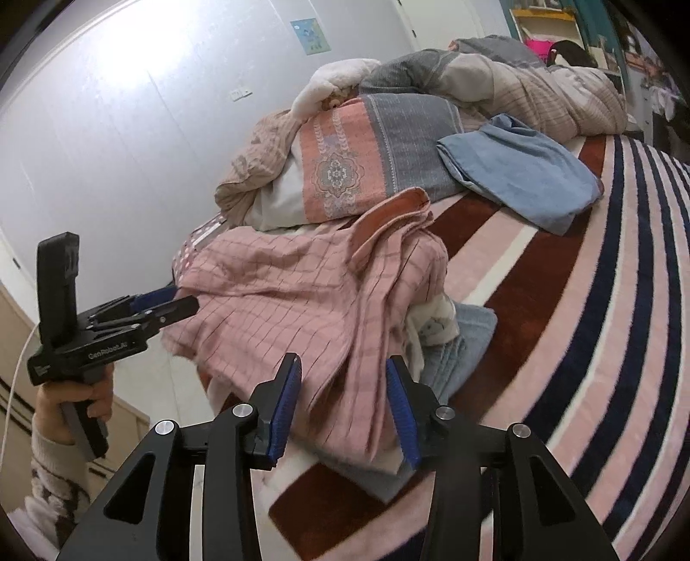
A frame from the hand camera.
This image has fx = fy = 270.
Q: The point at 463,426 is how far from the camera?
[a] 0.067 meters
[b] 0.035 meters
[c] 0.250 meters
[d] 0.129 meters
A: a
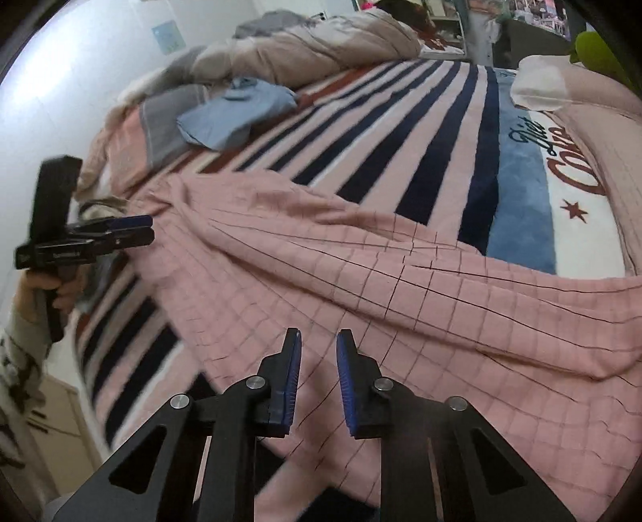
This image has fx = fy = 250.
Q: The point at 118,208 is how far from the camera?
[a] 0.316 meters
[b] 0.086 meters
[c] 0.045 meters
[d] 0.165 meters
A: a
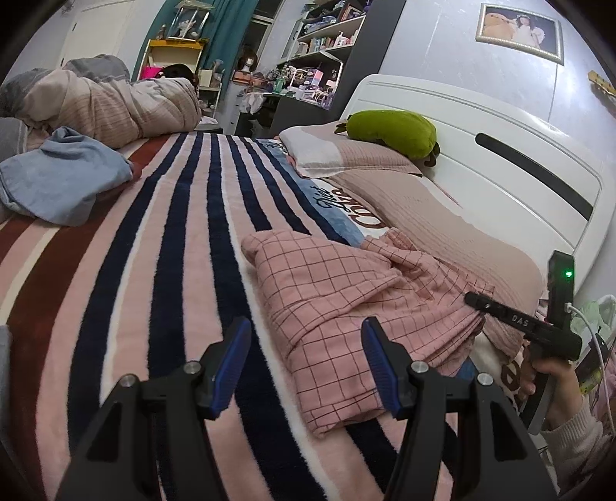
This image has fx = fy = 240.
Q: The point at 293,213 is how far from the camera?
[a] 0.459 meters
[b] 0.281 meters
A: a
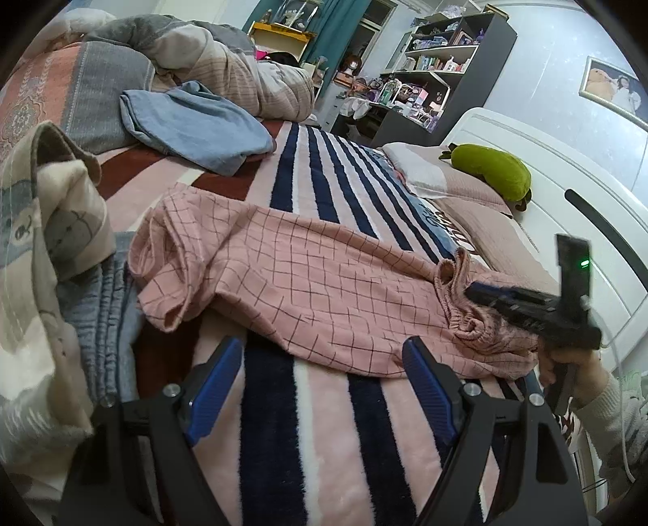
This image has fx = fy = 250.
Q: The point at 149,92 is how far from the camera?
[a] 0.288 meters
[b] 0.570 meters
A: a
